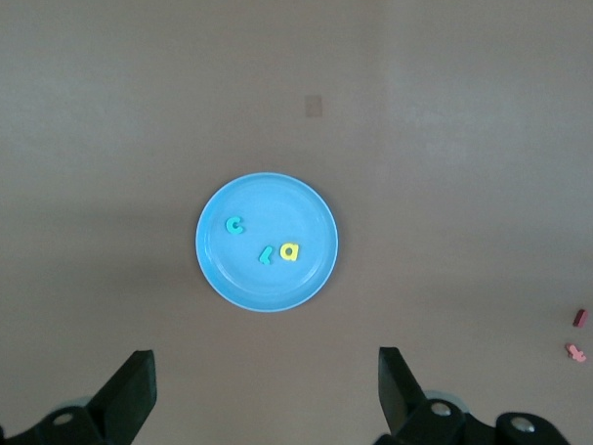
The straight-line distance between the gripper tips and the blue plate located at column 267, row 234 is 15.1 inches.
